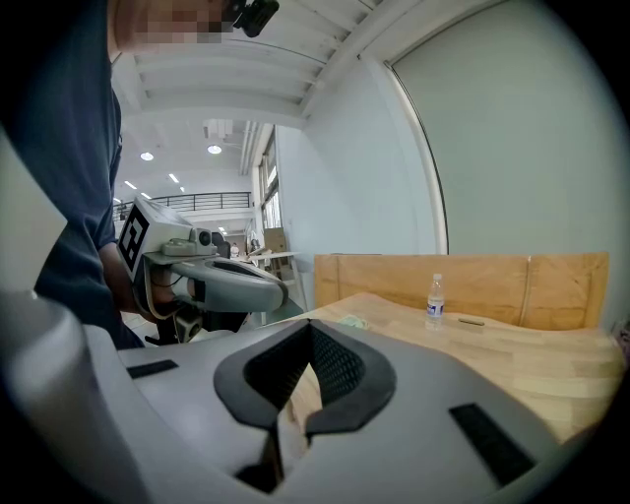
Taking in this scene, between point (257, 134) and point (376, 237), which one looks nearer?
point (376, 237)

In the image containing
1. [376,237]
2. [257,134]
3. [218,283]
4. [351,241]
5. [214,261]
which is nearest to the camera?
[218,283]

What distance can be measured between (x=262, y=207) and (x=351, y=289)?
16.442 feet

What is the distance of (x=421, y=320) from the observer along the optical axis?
0.557m

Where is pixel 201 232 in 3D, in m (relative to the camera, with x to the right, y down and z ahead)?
(-0.134, -0.019, 0.151)

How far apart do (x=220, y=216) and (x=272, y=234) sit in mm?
4270

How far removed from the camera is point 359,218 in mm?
1135

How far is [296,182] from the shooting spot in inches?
83.08

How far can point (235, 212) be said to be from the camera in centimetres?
556.0

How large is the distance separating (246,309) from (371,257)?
1.000m

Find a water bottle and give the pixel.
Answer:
(433,299)

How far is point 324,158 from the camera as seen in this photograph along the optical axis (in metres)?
1.455

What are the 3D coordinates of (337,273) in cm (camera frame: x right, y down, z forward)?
(20.7, 22.2, 134.4)

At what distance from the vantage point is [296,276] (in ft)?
5.665

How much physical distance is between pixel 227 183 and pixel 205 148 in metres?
1.706

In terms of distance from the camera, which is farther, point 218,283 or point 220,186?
point 220,186

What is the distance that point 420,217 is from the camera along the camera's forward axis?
71.1 cm

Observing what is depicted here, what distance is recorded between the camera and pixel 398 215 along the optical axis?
2.754 ft
